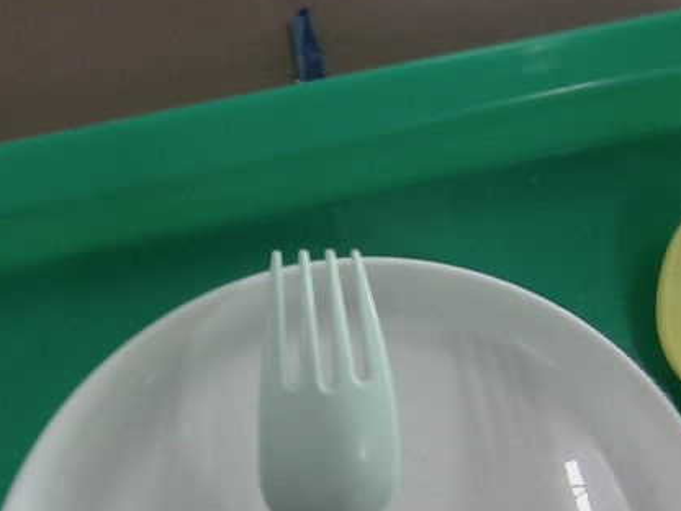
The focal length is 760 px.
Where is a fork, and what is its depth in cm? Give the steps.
Position in the image: (329, 444)
Edges: (259, 453), (398, 453)
Size in pixels = 398 − 259 = 139 px
Actual size ≈ 2.6 cm
Depth = focal length × actual size / size in pixels = 760 × 2.6 / 139 = 14.2 cm
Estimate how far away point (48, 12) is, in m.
0.191
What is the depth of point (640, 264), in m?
0.204
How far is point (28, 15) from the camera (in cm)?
19.0
